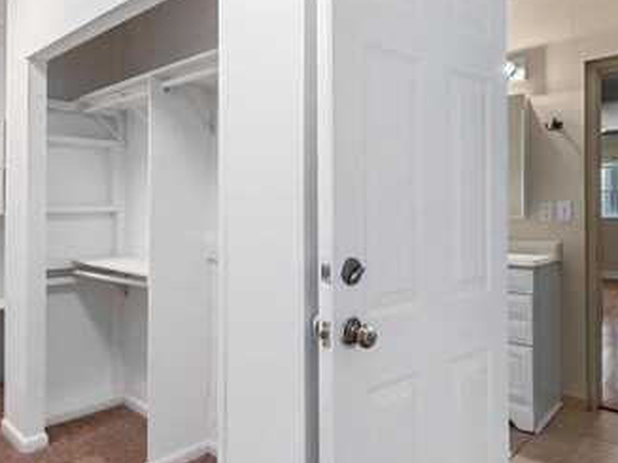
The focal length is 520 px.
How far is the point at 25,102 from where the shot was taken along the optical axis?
2511 millimetres

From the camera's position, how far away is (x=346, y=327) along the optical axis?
1178 millimetres

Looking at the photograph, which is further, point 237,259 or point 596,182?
point 596,182

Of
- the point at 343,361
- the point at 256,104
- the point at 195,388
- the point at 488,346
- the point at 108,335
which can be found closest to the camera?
the point at 343,361

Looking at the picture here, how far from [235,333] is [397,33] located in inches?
35.8

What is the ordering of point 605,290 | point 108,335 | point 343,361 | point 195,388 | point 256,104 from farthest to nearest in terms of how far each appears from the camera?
point 605,290 → point 108,335 → point 195,388 → point 256,104 → point 343,361

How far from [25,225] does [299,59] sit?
1916mm

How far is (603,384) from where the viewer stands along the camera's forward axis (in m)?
3.76

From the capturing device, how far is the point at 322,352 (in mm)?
1178

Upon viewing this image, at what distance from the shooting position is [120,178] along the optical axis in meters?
3.23

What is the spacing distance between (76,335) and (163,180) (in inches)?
50.1

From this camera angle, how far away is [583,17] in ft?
10.8

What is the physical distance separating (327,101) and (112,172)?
2.48m

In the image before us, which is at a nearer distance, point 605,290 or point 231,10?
point 231,10

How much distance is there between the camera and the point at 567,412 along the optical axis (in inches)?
129

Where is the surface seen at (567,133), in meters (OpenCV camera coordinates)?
(1.53, -0.60, 3.35)

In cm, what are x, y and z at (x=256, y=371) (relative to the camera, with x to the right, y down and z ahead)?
(-15, 38, 143)

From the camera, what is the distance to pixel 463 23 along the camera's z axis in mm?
1525

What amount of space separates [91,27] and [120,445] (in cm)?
205

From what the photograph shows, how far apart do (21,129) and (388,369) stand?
2.25 m

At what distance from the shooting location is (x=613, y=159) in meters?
9.28

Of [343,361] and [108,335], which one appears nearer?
[343,361]

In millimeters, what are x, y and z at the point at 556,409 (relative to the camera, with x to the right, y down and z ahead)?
(1408, 1023, 3289)
